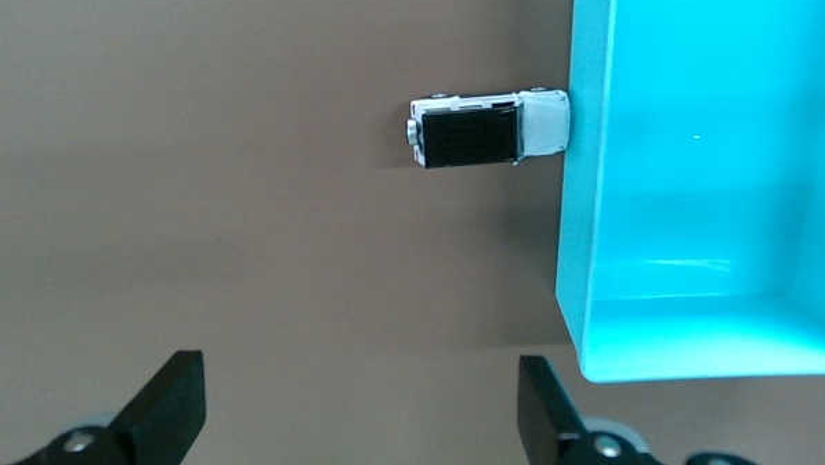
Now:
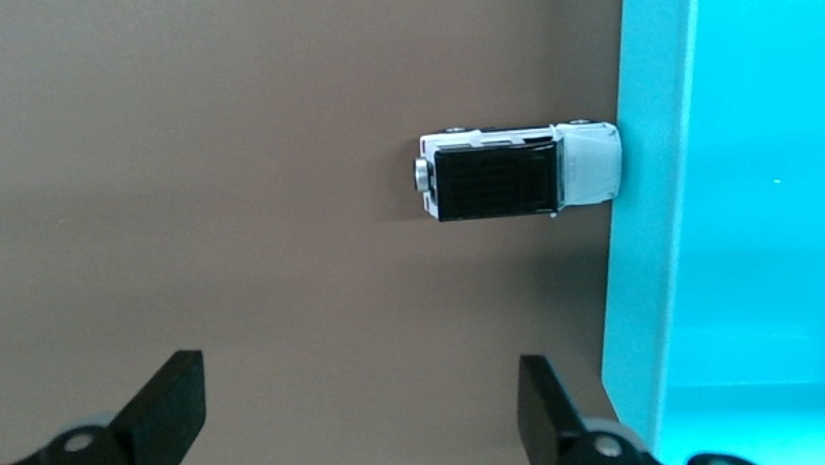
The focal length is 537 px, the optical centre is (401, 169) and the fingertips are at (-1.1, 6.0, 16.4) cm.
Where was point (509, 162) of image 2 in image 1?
[479, 122]
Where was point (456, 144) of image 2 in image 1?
[439, 108]
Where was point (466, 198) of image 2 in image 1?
[446, 150]
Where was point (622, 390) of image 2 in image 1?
[570, 303]
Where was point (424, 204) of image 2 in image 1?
[414, 155]
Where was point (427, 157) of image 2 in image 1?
[416, 118]
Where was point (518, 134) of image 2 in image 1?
[488, 100]
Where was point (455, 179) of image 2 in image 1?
[437, 135]
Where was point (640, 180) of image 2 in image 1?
[584, 136]
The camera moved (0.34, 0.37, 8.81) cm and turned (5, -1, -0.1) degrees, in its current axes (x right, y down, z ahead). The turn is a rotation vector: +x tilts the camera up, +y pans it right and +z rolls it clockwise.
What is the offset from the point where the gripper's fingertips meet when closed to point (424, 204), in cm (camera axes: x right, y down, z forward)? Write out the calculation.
Match in image 1: (414, 155)
Lens distortion: small
Without the rotation = (414, 155) rotated by (-5, 1, 0.1) degrees = (423, 202)
Parallax in y = 202 - 204 = -2 px, too small to triangulate
Estimated depth ≈ 36.0 cm
Right of the camera = (x - centre x) * depth / focal length = (424 - 401) * 36.0 / 537 = 1.5 cm
Down from the camera = (y - centre y) * depth / focal length = (204 - 169) * 36.0 / 537 = 2.3 cm
From the fingertips = (right, down, depth) - fingertips = (1.5, 2.3, 36.0) - (-1.1, 6.0, 16.4) = (2.6, -3.7, 19.6) cm
Would the fingertips close on that exact spot? no
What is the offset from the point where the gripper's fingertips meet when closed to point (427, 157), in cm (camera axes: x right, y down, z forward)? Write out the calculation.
Match in image 1: (416, 118)
Lens distortion: small
Without the rotation = (416, 118) rotated by (-5, 1, 0.1) degrees = (425, 165)
Parallax in y = 165 - 157 = 8 px, too small to triangulate
Estimated depth ≈ 32.1 cm
Right of the camera = (x - centre x) * depth / focal length = (427 - 401) * 32.1 / 537 = 1.6 cm
Down from the camera = (y - centre y) * depth / focal length = (157 - 169) * 32.1 / 537 = -0.7 cm
From the fingertips = (right, down, depth) - fingertips = (1.6, -0.7, 32.1) - (-1.1, 6.0, 16.4) = (2.7, -6.7, 15.7) cm
Would the fingertips close on that exact spot? no
